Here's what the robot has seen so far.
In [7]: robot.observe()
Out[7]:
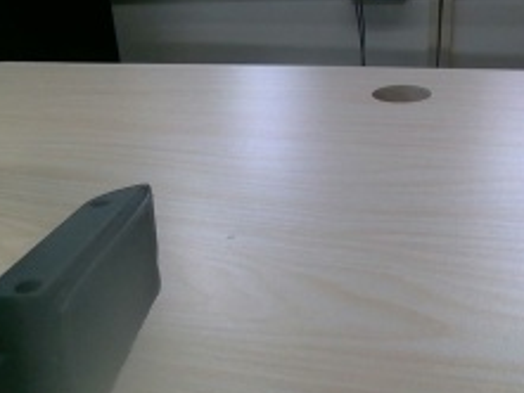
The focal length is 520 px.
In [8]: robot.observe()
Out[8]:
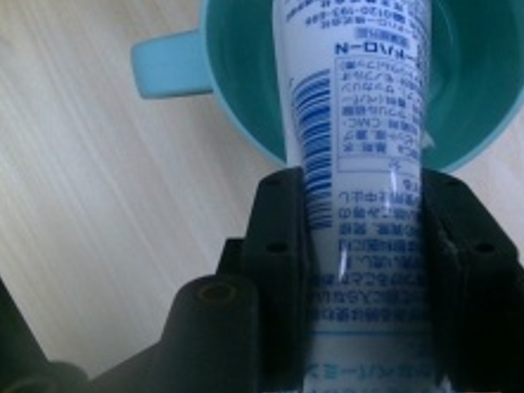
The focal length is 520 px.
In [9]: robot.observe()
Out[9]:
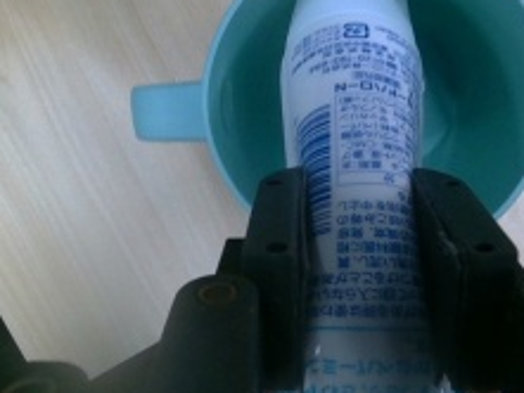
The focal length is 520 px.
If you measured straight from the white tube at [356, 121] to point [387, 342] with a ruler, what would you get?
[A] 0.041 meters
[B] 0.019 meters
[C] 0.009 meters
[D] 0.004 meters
[A] 0.041 meters
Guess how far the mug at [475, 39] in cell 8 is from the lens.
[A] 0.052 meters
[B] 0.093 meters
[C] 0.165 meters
[C] 0.165 meters
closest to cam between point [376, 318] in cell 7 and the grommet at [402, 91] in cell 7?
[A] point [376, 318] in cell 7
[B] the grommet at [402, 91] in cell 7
[A] point [376, 318] in cell 7
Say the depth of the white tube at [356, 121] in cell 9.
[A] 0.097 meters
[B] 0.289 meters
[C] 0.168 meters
[A] 0.097 meters
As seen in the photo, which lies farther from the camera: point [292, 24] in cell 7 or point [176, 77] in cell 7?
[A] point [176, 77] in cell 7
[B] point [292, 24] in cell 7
[B] point [292, 24] in cell 7
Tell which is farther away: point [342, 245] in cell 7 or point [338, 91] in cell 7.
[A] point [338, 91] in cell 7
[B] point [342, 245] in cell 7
[A] point [338, 91] in cell 7
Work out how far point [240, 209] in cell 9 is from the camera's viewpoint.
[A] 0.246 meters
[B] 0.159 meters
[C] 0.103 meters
[A] 0.246 meters
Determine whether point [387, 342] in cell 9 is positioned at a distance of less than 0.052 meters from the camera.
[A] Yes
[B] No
[B] No
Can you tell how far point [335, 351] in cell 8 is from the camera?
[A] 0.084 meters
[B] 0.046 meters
[A] 0.084 meters
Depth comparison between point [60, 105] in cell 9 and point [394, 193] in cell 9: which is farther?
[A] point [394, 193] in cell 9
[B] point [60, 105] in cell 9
[B] point [60, 105] in cell 9
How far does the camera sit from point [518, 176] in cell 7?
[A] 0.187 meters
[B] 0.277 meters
[B] 0.277 meters
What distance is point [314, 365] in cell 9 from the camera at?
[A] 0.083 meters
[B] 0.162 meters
[A] 0.083 meters
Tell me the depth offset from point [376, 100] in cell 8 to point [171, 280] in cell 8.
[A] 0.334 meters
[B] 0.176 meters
[B] 0.176 meters
